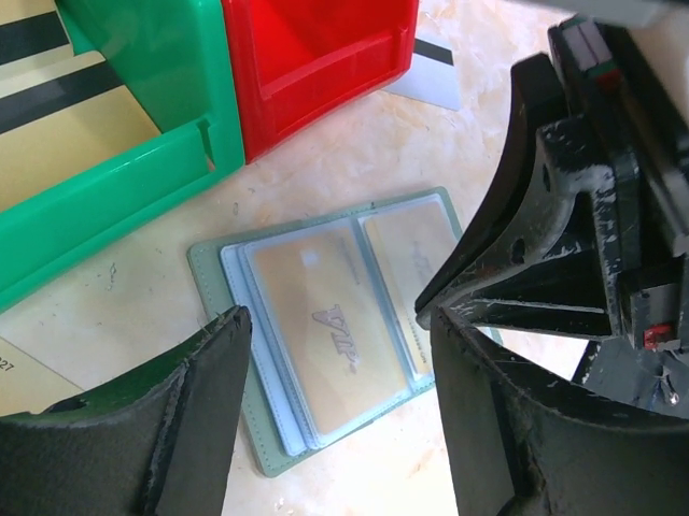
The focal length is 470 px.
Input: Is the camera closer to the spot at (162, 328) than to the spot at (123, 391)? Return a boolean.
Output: false
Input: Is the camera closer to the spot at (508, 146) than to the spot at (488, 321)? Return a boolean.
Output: true
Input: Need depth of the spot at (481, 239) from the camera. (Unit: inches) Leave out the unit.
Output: 6.7
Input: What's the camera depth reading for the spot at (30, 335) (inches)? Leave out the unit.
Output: 6.5
